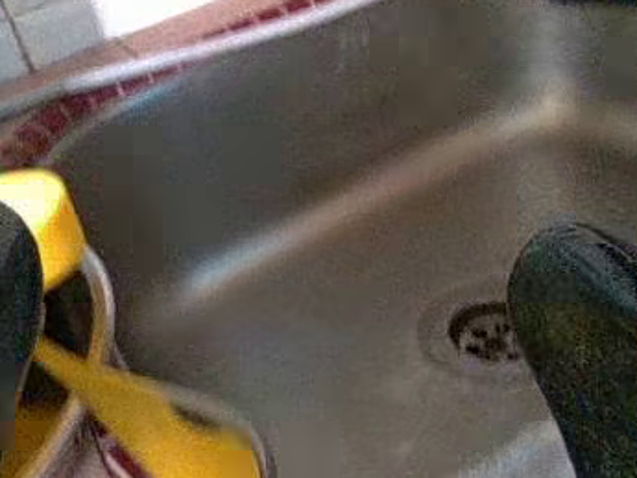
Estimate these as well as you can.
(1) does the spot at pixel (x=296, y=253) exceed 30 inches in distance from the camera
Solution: No
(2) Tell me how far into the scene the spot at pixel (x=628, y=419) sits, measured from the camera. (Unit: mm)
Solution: 82 millimetres
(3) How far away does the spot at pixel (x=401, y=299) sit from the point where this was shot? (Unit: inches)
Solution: 18.2 inches
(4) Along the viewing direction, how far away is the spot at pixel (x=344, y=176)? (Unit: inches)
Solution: 20.3 inches
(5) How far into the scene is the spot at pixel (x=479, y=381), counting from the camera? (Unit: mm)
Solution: 405 millimetres
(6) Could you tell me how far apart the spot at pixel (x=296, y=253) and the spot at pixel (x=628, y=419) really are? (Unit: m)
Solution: 0.421 metres
